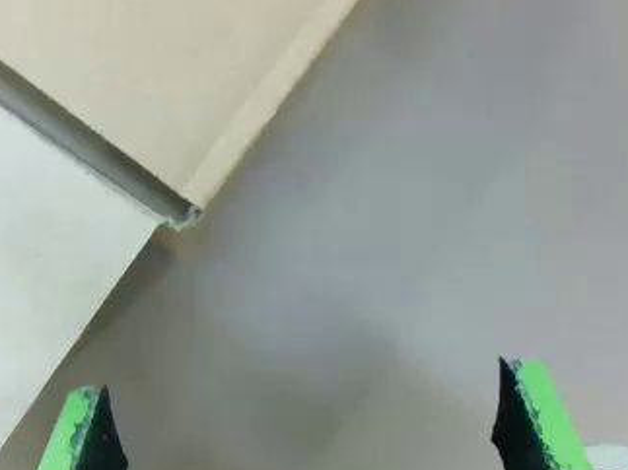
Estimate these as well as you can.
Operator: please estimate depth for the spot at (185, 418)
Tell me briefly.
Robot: Around 242 millimeters.
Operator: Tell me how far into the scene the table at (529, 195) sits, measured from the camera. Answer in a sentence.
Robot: It's about 273 millimeters away.
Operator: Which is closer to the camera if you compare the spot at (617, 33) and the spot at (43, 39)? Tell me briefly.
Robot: The spot at (43, 39), it seems.
